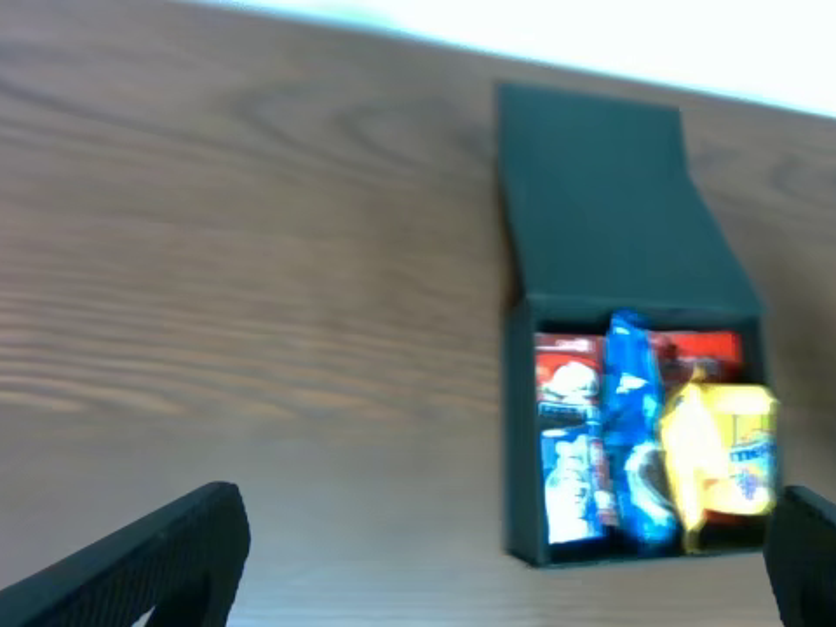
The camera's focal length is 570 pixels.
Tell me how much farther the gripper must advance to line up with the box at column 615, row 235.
~0.381 m

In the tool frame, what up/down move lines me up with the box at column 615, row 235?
down by 0.076 m

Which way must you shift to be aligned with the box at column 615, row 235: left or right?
right

